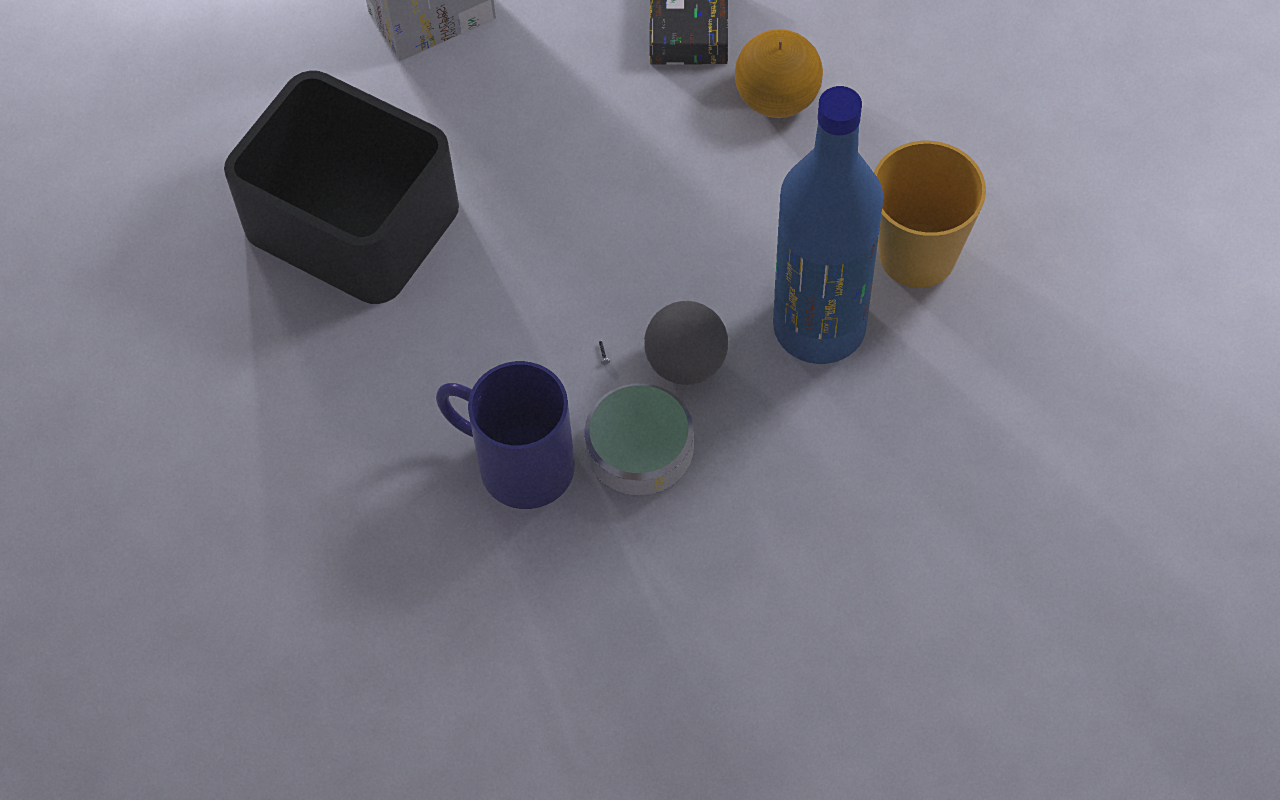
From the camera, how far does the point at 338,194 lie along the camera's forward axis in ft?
6.106

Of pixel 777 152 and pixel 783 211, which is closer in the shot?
pixel 783 211

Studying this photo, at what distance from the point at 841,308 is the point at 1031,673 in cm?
31.2

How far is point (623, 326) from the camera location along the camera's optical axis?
5.895ft

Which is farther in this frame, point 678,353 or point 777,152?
point 777,152

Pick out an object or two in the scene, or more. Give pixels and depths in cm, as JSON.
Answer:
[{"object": "ball", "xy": [686, 342], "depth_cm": 171.6}, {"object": "cup", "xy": [926, 203], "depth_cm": 181.1}]

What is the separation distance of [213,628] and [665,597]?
0.345 meters

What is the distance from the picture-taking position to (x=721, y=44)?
1895 mm

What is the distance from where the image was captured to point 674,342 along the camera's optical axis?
171.7cm

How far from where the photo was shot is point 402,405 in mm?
1767

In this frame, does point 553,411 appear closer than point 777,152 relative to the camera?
Yes

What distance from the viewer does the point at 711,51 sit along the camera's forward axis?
1903 mm

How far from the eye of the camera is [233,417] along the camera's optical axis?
1765 mm

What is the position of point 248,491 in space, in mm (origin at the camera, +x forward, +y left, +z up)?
(1734, 307, -72)

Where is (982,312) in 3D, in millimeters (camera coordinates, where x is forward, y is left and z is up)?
(1795, -278, 71)

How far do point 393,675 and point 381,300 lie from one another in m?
0.327

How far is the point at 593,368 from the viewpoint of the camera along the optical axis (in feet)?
5.836

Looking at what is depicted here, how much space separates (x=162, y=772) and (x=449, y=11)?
698 mm
